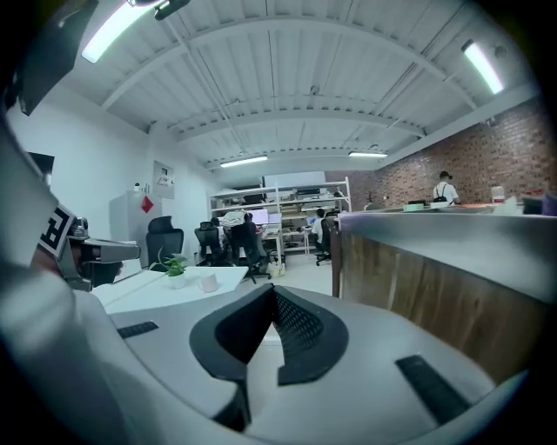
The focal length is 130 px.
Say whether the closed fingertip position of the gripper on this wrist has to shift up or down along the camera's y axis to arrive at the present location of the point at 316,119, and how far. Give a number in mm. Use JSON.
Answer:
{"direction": "up", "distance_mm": 1845}

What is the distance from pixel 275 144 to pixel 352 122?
72.96 inches

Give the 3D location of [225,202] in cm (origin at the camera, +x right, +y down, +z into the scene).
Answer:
(-144.0, -55.7, 383.9)

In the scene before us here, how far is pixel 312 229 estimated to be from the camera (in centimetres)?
266.5

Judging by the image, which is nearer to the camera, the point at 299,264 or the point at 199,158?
the point at 299,264

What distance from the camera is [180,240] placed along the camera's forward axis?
1141mm

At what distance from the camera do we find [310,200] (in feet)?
10.953

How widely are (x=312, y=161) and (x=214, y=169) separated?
3159 millimetres

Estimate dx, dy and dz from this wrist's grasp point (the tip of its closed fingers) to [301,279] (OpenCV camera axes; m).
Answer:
(0.479, 0.926, 1.972)

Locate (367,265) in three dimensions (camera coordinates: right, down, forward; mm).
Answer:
(310, 146, 367)

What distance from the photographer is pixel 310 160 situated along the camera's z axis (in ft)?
12.324

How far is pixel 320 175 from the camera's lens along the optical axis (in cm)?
485.9

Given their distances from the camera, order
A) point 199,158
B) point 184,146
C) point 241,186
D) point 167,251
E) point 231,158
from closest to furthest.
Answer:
point 167,251 < point 184,146 < point 199,158 < point 231,158 < point 241,186

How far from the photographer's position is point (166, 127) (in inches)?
65.67

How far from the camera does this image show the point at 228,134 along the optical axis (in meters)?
2.387

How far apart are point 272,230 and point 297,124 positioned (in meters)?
2.239

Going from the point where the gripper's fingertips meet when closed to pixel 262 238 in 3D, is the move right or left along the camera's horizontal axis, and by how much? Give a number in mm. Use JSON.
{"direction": "left", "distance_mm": 188}

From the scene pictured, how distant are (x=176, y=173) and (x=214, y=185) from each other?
1950mm

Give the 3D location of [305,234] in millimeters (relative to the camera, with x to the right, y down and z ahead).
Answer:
(765, 307, 3041)

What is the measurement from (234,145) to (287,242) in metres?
3.038

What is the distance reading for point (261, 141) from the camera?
2833mm

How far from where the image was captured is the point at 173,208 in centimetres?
200.6

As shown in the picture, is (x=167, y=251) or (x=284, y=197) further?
(x=284, y=197)

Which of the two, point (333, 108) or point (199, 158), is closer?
point (333, 108)

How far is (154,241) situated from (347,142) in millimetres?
4391

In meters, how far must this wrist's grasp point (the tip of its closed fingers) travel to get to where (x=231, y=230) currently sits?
1.983

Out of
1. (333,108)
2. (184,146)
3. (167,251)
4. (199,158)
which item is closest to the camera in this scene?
(167,251)
